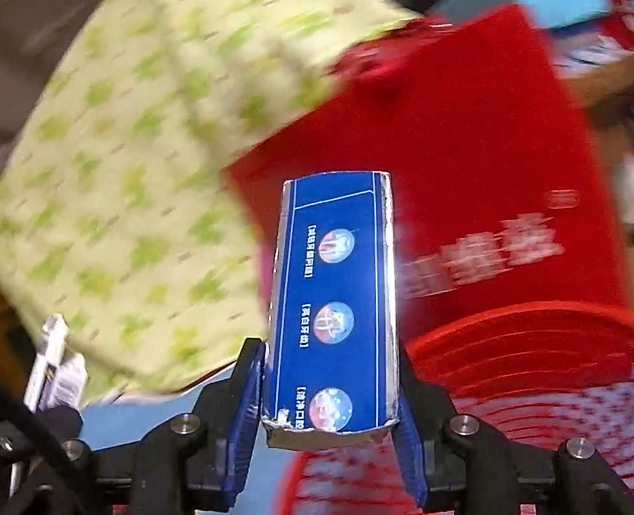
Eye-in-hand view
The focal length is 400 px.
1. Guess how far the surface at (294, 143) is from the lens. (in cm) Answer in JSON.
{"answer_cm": 29.0}
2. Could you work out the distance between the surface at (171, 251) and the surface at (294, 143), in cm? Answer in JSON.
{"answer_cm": 91.5}
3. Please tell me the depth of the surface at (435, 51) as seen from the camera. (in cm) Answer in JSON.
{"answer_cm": 21.6}
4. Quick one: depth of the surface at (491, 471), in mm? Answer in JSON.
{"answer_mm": 63}
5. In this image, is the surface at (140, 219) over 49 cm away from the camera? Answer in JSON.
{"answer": true}
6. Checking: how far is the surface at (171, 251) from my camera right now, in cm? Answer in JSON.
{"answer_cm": 110.6}
